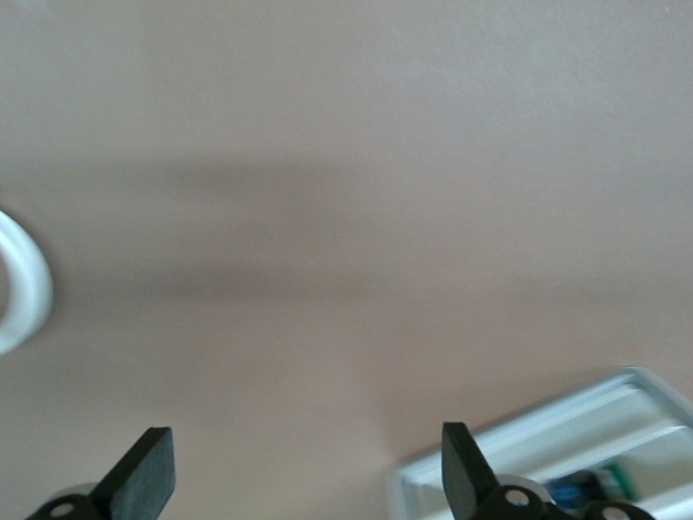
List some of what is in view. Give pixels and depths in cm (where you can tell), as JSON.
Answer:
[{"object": "white half ring", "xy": [12, 294]}, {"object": "drawer", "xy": [522, 440], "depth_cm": 47.2}]

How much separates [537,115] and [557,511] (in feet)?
1.176

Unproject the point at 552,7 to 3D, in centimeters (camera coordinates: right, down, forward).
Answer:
(16.5, -20.3, 36.7)

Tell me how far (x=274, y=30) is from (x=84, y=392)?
413mm

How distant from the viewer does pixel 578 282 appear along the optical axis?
44.2 centimetres

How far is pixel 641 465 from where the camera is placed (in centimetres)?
39.7

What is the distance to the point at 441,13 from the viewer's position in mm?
368

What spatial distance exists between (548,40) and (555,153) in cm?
9.3

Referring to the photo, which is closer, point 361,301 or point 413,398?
point 361,301

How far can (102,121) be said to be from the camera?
0.392m

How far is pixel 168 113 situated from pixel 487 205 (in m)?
0.294

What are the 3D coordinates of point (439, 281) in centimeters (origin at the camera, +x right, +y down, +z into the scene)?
(8.9, 2.1, 44.2)

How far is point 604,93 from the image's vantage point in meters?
0.388

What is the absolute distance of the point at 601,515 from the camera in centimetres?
9.7

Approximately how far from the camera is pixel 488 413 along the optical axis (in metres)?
0.492

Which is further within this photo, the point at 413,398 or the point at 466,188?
the point at 413,398

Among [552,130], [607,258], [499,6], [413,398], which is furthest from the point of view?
[413,398]

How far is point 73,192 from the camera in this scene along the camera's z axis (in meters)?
0.412
